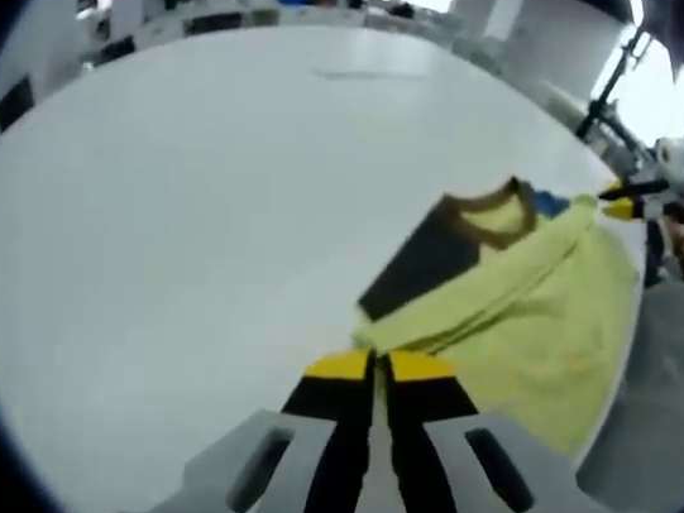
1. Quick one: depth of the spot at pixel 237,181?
20.3 cm
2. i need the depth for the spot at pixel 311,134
25.6 cm
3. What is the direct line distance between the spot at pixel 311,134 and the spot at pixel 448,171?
14.8 cm
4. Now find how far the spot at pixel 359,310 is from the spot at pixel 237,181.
14.1 cm
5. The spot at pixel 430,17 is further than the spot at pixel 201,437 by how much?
185.0 cm
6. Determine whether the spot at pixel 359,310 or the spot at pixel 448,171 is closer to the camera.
the spot at pixel 359,310
